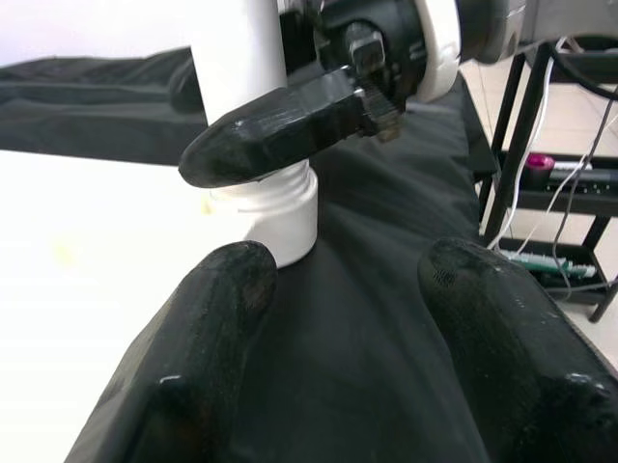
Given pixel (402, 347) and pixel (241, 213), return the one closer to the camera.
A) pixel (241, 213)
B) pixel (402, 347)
B
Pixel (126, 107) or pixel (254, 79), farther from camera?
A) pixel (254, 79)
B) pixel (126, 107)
B
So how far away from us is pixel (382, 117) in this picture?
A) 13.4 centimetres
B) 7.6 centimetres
A
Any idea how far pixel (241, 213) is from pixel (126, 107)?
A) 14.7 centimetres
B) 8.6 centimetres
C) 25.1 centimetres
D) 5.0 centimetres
C
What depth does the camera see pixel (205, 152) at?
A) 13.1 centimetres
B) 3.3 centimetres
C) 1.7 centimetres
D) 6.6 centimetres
A
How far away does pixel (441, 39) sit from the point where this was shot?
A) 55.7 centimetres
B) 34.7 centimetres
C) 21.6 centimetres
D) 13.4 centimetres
D
